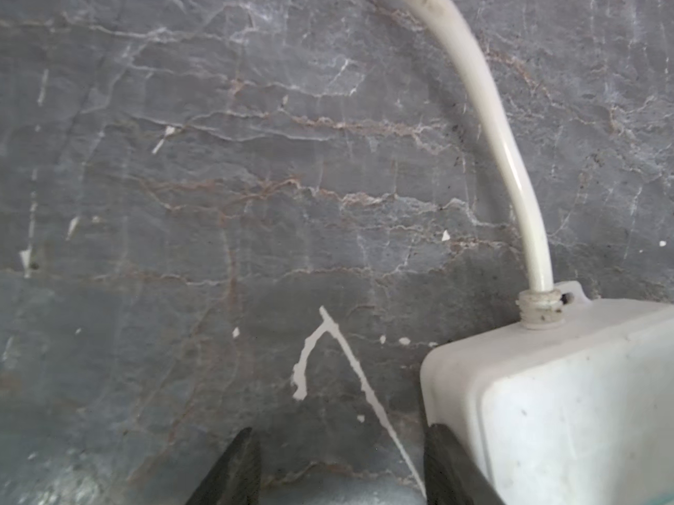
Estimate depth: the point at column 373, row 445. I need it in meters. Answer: 0.105
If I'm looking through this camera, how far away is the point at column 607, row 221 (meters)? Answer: 0.130
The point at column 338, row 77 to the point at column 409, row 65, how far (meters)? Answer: 0.025
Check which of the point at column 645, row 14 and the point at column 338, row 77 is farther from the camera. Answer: point at column 645, row 14
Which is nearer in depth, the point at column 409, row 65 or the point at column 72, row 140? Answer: point at column 72, row 140
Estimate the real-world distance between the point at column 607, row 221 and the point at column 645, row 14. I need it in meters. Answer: 0.085
